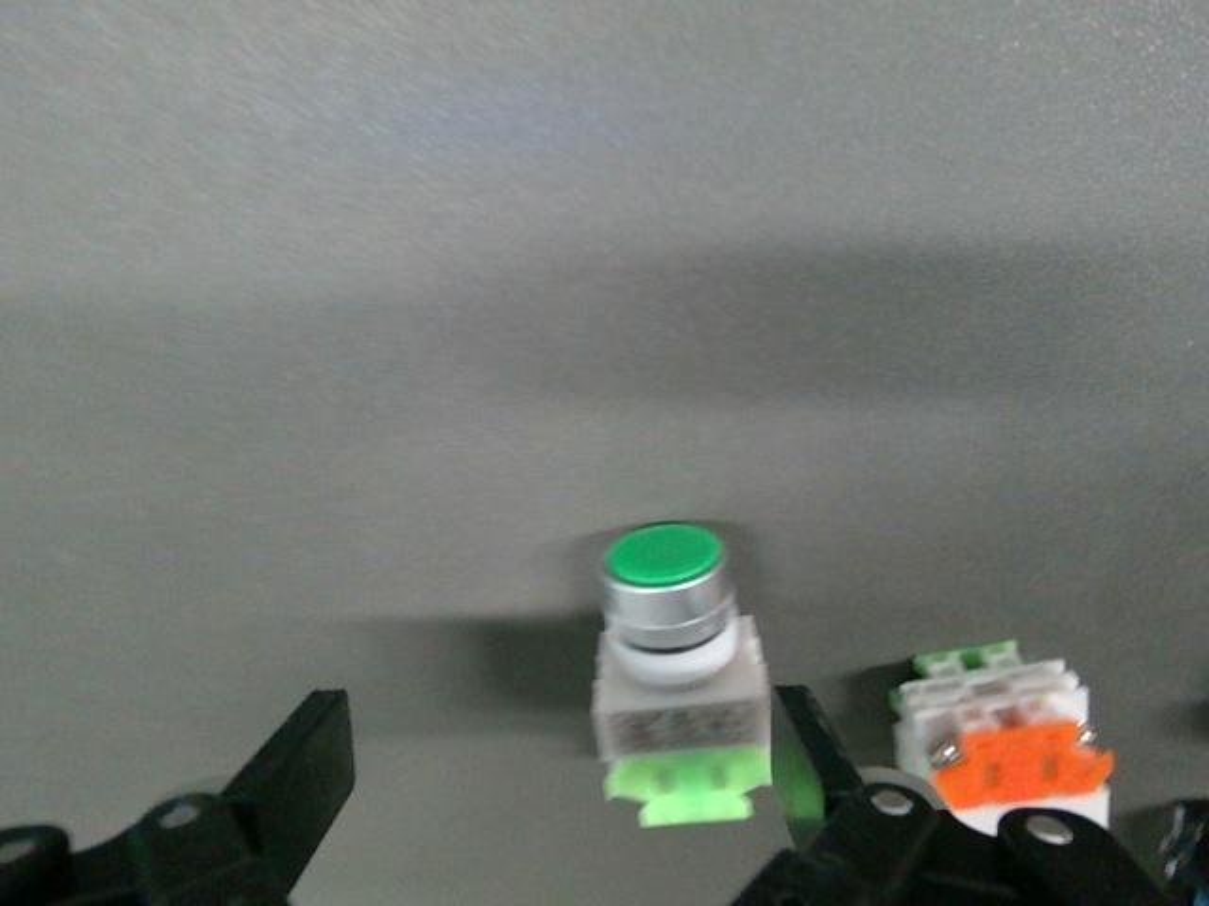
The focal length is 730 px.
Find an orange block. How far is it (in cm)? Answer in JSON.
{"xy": [1026, 763], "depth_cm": 15.1}
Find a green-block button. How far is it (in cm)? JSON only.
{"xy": [665, 555], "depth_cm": 15.5}
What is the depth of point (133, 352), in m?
0.157
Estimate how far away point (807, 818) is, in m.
0.123
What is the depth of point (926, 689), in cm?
16.6
